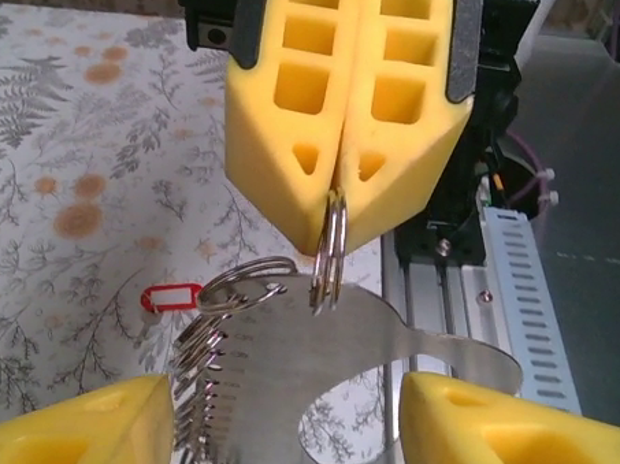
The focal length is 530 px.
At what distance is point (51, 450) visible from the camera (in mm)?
72

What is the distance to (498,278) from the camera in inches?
17.26

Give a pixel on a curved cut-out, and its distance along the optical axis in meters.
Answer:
(352, 422), 0.354 meters

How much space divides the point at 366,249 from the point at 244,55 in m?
0.35

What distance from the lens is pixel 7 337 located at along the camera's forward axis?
366 mm

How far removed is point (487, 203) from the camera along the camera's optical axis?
0.49 meters

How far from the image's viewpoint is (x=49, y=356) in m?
0.36

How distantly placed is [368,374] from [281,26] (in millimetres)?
307

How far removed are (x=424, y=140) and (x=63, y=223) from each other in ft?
1.32

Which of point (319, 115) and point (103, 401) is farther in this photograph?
point (319, 115)

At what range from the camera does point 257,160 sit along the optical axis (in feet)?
0.35

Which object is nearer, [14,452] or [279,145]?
[14,452]

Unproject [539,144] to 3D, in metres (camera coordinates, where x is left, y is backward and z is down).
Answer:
(-0.234, -0.554, -0.090)

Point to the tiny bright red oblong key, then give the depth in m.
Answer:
(170, 299), 0.397 m

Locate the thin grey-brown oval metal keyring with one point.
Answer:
(329, 259)

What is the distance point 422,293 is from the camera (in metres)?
0.42

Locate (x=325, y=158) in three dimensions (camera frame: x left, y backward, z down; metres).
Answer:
(-0.003, -0.100, -0.014)

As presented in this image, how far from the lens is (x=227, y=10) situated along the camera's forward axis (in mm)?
153

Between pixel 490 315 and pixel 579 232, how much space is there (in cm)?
13.4

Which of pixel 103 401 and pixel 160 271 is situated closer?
pixel 103 401
